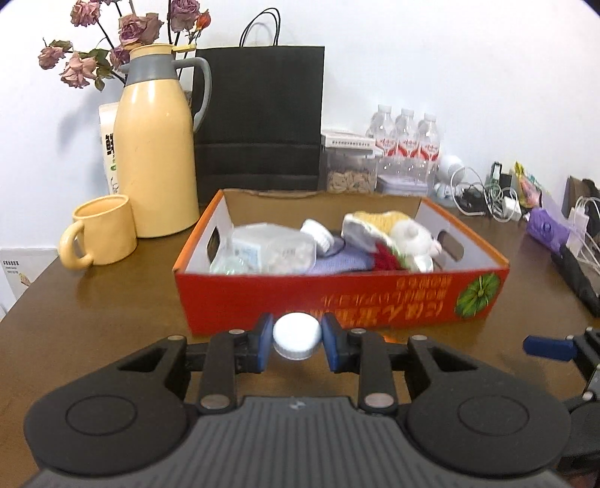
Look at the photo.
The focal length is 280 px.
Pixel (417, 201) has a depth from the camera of 0.44m.
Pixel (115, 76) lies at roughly 0.38m from the camera.
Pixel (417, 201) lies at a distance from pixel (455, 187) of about 0.32m.
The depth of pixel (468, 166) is 0.68m.
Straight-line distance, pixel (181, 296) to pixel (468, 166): 0.81m.
